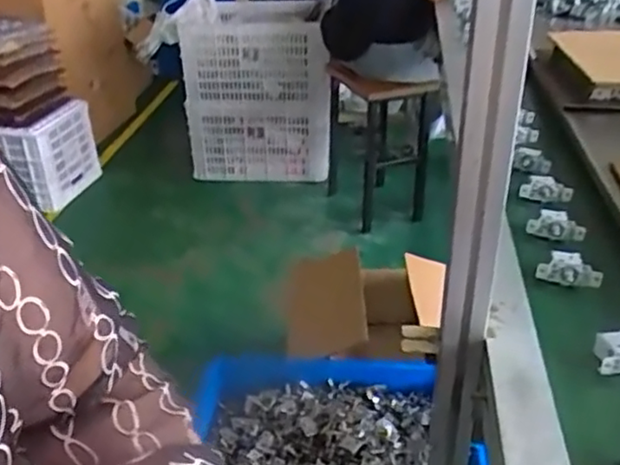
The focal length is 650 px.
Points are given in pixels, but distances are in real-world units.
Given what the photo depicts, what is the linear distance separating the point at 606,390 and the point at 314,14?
78.14 inches

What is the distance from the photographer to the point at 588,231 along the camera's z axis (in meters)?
0.813

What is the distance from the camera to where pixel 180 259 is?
206.8cm

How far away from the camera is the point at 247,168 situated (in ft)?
8.688

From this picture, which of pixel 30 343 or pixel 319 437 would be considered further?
pixel 319 437

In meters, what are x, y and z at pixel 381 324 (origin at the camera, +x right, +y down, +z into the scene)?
(0.161, 0.209, 1.489)

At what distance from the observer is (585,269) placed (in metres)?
0.733

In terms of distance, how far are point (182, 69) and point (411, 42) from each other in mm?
921

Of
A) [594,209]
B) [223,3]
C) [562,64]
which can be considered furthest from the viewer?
[223,3]

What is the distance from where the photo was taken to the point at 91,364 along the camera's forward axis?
33.1 centimetres

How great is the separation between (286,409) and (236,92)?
1544 mm

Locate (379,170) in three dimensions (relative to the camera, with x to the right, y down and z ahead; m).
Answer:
(0.275, -0.247, 2.608)

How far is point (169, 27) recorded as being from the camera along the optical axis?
2381 millimetres

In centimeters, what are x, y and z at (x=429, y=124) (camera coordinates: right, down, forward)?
(47.6, -43.1, 262.5)

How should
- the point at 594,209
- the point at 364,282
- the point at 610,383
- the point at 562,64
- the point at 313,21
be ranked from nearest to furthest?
1. the point at 610,383
2. the point at 594,209
3. the point at 562,64
4. the point at 364,282
5. the point at 313,21

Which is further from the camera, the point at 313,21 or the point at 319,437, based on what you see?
the point at 313,21

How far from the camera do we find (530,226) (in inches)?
32.87

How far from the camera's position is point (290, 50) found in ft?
7.939

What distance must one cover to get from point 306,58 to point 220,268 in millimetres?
883

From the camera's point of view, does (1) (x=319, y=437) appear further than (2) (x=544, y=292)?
Yes

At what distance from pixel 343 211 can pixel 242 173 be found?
0.453m

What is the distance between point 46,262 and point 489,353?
47.4cm

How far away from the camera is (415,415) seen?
4.029ft
